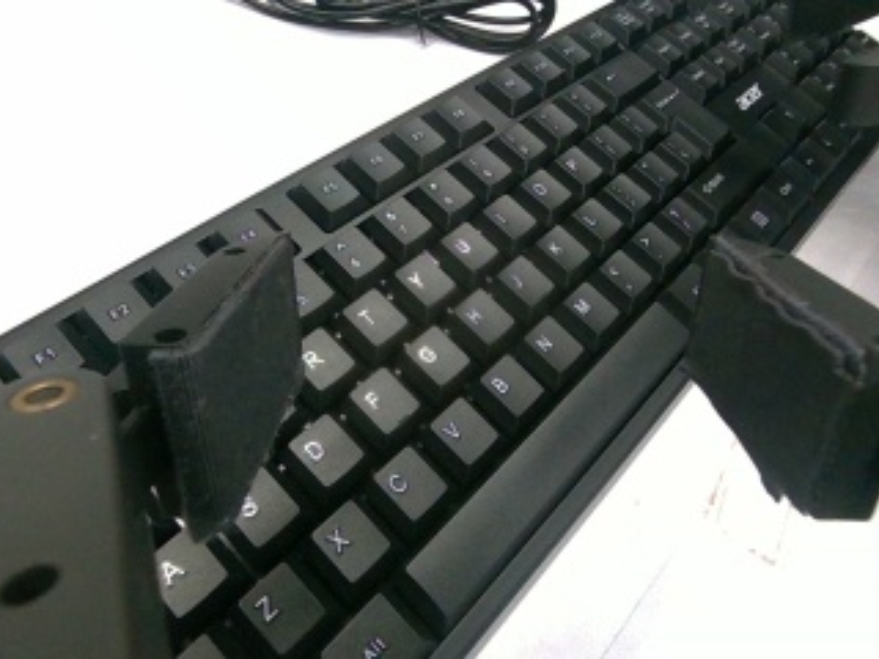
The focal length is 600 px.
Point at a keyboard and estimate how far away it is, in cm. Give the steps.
Position in the image: (493, 341)
Opposite edges: (311, 165), (537, 570)
Size in the image = sqrt((537 - 311)^2 + (570 - 165)^2) = 464 px
Actual size: about 13.2 cm
Distance from the camera = focal length * actual size / size in the image = 600 * 13.2 / 464 = 17.1 cm
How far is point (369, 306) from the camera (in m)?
0.159
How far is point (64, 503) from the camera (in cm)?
5.8
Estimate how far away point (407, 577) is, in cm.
13.1
